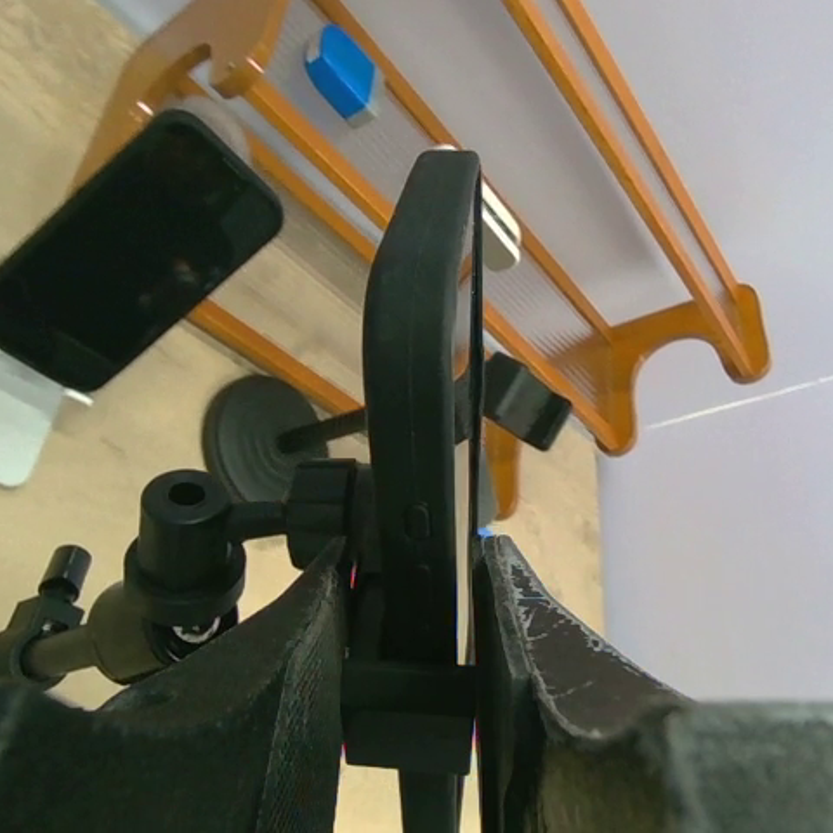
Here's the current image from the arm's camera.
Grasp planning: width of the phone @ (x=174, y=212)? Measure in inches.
That'd be about 2.9 inches.

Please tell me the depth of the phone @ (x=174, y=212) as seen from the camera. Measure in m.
That's 0.345 metres.

